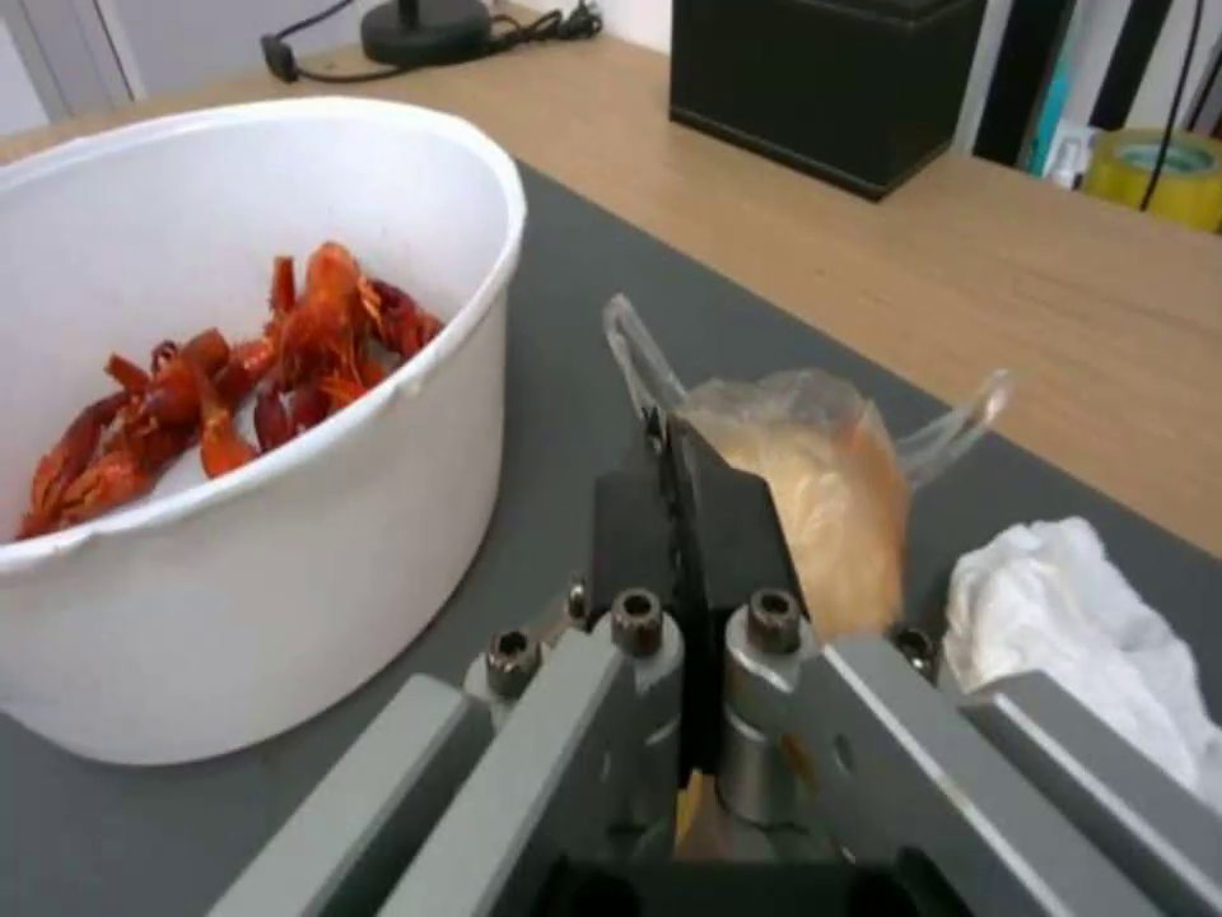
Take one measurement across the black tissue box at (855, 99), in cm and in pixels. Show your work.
Real span: about 22.5 cm
Edges: (670, 99), (961, 99)
Span in pixels = 961 - 670 = 291 px
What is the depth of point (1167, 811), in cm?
6.2
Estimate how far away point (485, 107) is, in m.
0.593
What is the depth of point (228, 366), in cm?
28.6
